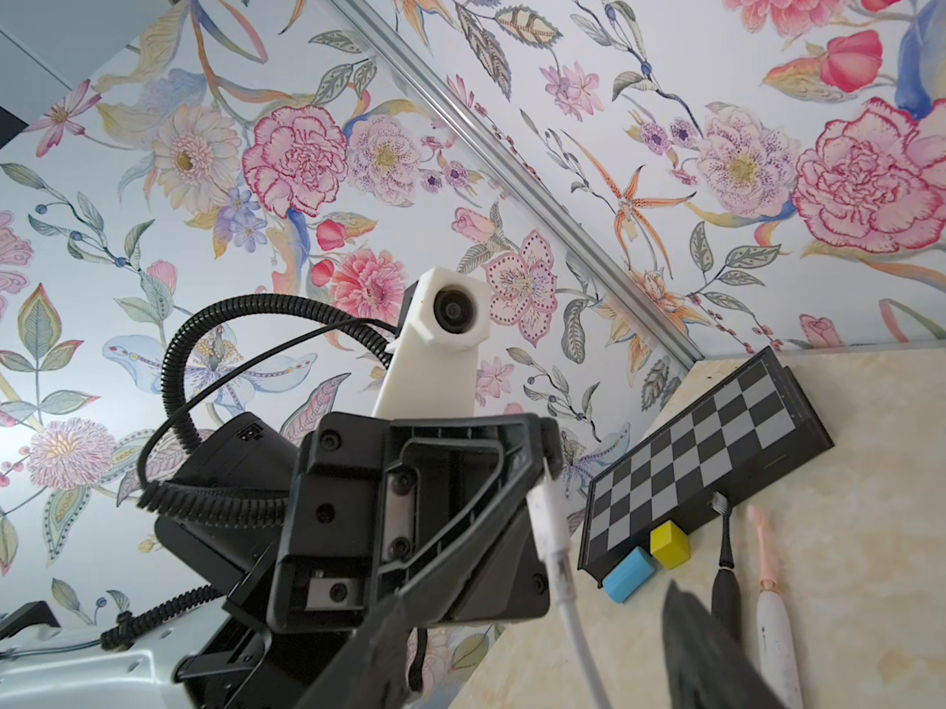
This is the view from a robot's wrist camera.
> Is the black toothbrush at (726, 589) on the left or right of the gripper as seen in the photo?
right
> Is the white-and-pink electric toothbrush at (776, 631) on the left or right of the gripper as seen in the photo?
right
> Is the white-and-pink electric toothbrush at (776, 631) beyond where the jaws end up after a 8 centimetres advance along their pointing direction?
yes
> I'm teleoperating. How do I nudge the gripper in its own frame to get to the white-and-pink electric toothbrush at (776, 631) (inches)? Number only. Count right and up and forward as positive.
[7.1, -9.4, 6.6]
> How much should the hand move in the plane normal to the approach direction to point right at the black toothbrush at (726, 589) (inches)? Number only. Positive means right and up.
[6.3, -10.0]
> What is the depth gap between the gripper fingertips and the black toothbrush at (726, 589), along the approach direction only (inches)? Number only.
8.4
